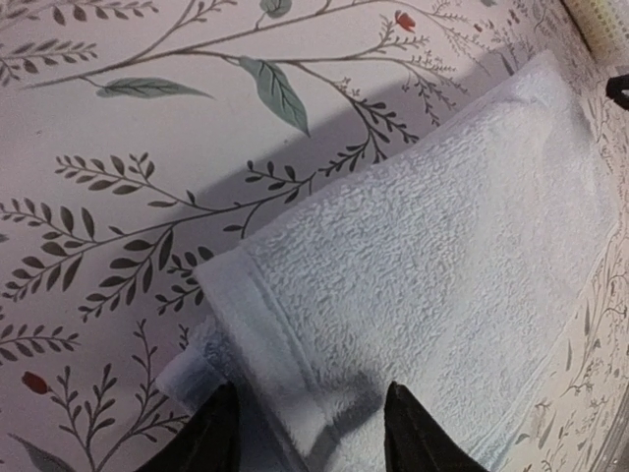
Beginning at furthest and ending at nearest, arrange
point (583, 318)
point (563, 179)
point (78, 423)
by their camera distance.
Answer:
point (583, 318) → point (563, 179) → point (78, 423)

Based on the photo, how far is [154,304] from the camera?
3.77 inches

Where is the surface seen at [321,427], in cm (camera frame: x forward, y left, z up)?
(8.7, -0.3, -5.8)

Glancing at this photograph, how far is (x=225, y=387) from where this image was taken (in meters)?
0.086

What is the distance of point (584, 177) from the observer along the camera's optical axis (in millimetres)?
204

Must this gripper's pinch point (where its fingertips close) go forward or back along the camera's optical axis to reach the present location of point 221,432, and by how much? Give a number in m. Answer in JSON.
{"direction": "back", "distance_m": 0.022}

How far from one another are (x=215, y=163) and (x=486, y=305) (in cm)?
12.5

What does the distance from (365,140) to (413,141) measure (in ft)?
0.090

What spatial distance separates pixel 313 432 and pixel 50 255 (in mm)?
97

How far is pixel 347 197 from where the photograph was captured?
0.095m

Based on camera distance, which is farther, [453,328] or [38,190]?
[453,328]

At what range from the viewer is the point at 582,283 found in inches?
7.15

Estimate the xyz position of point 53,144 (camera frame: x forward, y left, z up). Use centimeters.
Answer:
(8.7, 8.6, 2.9)

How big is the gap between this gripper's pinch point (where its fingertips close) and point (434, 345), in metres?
0.048

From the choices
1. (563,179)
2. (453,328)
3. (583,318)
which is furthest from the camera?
(583,318)

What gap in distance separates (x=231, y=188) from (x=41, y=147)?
0.070 m

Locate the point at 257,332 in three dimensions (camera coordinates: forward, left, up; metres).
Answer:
(0.078, 0.013, -0.025)

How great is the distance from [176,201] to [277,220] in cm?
3.7

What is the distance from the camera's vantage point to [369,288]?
9.4 centimetres

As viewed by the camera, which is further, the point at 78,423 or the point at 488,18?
the point at 488,18

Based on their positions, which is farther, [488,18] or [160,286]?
[488,18]

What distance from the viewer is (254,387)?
79 mm

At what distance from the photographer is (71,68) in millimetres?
90

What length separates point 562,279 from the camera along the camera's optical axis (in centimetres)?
16.8

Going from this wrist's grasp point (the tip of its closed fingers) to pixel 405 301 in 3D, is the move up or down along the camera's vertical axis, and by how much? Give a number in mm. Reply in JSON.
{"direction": "up", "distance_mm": 30}

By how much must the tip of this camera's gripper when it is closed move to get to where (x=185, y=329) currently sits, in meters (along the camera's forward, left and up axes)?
(0.005, 0.040, 0.020)

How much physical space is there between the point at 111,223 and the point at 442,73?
6.90 inches
